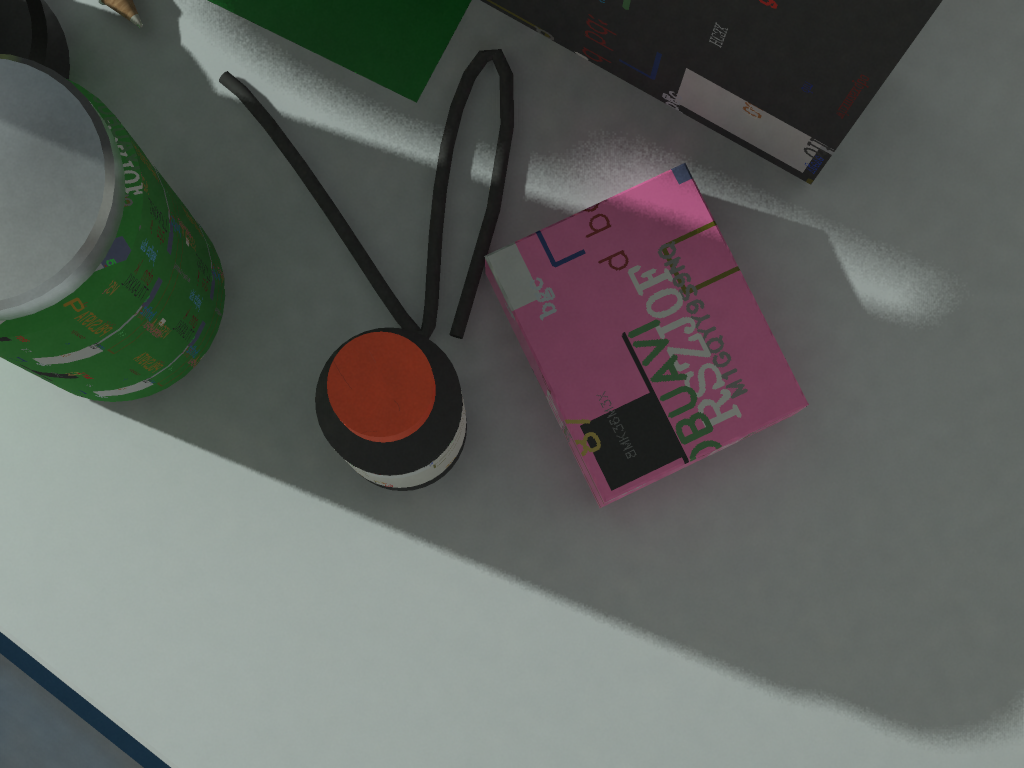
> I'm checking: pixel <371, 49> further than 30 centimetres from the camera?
yes
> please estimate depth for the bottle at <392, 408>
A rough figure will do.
43 centimetres
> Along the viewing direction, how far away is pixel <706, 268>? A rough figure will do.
51 centimetres
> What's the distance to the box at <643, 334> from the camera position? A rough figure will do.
51 centimetres
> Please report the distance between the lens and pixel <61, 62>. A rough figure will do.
53 centimetres
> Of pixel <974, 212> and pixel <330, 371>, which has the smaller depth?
pixel <330, 371>
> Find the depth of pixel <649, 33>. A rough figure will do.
50 centimetres
